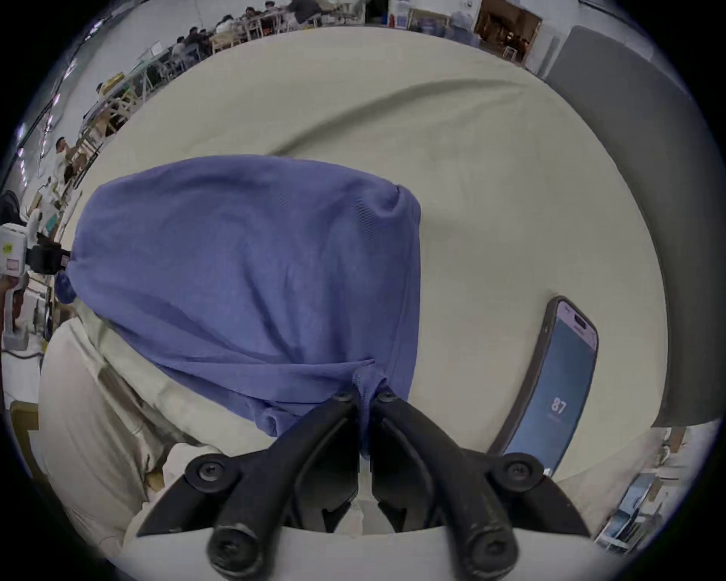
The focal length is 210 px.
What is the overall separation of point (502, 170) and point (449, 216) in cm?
11.2

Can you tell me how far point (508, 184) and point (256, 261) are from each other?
27.4 centimetres

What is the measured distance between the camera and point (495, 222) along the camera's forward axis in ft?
0.539

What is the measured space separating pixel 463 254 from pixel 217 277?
242 mm

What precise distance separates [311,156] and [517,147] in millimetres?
263

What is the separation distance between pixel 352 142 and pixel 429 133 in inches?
3.41

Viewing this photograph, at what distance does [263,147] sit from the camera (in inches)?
7.05

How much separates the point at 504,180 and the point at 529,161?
0.083 metres

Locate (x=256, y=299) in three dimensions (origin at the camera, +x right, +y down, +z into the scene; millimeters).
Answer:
(-104, 8, 194)

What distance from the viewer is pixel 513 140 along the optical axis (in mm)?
198

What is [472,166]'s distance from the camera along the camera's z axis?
17.7 cm

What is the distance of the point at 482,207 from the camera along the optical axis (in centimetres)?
16.6

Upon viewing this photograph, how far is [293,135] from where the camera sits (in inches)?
7.08

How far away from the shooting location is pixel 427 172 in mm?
170

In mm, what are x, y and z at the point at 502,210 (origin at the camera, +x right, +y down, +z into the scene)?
(133, -77, 168)

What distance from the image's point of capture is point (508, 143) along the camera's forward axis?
0.639ft

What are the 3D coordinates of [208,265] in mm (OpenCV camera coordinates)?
(-174, -29, 201)

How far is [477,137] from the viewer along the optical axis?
19.1 centimetres
